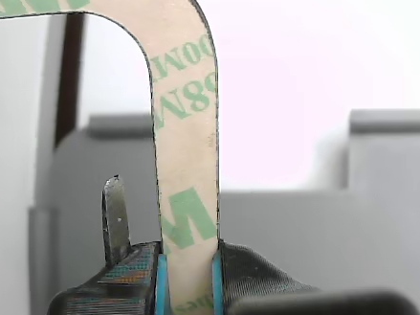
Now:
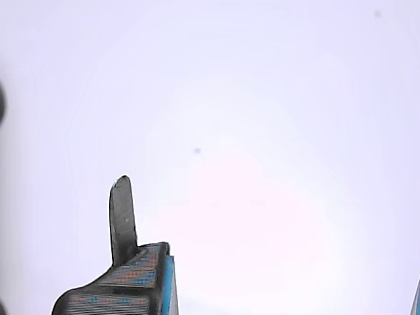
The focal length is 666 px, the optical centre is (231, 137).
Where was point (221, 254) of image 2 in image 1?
out of view
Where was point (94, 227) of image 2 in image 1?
out of view
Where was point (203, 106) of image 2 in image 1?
out of view
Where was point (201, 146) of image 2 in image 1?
out of view
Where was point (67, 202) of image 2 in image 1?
out of view
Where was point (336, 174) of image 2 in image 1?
out of view
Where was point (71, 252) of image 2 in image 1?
out of view
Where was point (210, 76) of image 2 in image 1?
out of view
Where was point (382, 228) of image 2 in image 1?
out of view
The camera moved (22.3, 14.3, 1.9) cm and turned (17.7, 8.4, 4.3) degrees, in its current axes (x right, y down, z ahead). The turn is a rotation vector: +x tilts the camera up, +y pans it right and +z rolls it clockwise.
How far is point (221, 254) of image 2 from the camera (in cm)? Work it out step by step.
Match in image 1: out of view, so can't triangulate
Estimated depth ≈ 28.8 cm
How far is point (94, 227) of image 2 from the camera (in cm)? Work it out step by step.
Match in image 1: out of view, so can't triangulate
Estimated depth ≈ 29.6 cm
